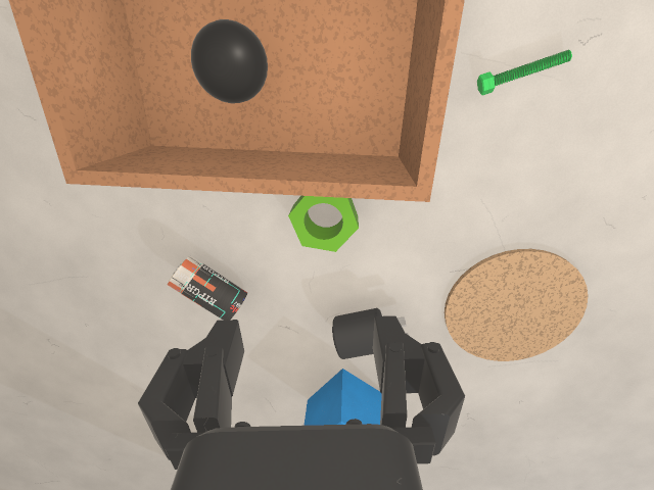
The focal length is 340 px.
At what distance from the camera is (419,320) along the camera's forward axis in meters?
0.263

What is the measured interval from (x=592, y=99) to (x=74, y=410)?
0.495 meters

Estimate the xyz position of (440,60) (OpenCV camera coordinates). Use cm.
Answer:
(4.3, -6.9, 12.7)

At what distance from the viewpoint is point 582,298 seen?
0.788 ft

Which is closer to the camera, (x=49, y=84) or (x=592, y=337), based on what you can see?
(x=49, y=84)

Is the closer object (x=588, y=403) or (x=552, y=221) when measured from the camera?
(x=552, y=221)

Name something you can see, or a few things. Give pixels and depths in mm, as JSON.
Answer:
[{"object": "ball", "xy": [229, 61], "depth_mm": 157}, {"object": "coaster", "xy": [515, 304], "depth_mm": 246}, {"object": "battery", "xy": [207, 288], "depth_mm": 235}, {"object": "nut", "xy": [319, 233], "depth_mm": 223}, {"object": "bolt", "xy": [520, 71], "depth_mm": 179}, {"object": "bin", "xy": [293, 137], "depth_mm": 206}]

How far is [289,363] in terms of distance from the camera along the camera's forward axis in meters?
0.292

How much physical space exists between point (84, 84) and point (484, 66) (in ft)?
0.665

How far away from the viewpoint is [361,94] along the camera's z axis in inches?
7.60

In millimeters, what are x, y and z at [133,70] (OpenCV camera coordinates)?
(-110, -99, 192)

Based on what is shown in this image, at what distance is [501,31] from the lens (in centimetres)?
17.8

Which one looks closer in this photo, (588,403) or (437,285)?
(437,285)

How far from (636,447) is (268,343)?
348 millimetres

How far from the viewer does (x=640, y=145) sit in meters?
0.198

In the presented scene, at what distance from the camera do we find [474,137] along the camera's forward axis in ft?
0.662

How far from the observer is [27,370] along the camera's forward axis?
0.317 m

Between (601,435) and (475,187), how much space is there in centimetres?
27.4
